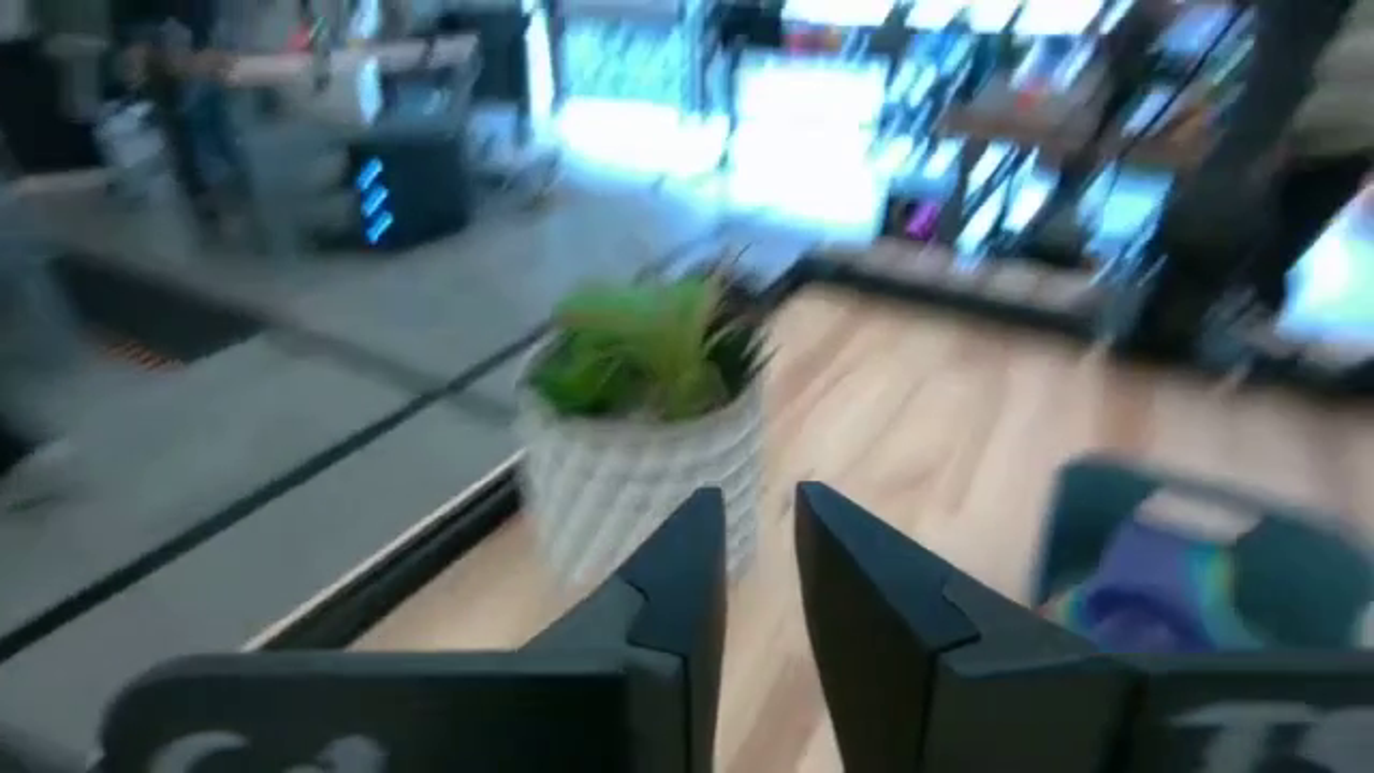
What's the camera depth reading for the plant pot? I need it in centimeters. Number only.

32.9

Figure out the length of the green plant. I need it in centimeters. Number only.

11.6

